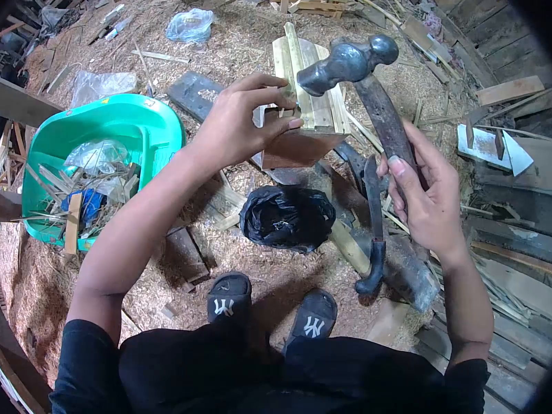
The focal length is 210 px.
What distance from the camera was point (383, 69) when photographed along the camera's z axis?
675 mm

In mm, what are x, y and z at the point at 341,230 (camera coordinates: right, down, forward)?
(160, 56, 494)

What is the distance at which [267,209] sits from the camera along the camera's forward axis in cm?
52.0

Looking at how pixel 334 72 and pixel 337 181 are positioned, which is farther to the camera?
pixel 337 181

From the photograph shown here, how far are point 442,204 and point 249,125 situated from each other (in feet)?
0.710

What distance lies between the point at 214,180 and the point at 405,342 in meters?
0.834

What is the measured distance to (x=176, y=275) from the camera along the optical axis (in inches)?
21.20

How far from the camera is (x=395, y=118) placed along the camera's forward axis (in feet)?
0.527

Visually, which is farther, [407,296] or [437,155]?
[407,296]

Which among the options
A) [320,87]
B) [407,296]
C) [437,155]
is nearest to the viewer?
[437,155]

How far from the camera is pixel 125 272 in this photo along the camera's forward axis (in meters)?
0.201

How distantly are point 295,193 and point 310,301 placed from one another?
0.291 meters

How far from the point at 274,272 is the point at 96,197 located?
539 millimetres

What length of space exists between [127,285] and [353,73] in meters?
0.352

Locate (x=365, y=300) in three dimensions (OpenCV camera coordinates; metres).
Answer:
(0.271, 0.274, 0.546)

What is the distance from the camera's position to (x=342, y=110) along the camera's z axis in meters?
0.276

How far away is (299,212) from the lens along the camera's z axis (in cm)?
49.3

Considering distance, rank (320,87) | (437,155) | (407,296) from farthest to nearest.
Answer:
(407,296), (320,87), (437,155)

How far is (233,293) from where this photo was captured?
1.714ft

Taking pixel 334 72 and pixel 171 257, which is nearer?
pixel 334 72

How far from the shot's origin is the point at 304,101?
0.270 meters

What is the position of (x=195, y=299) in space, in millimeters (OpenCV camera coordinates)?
(-233, 271, 545)

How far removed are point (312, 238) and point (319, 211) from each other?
64 millimetres
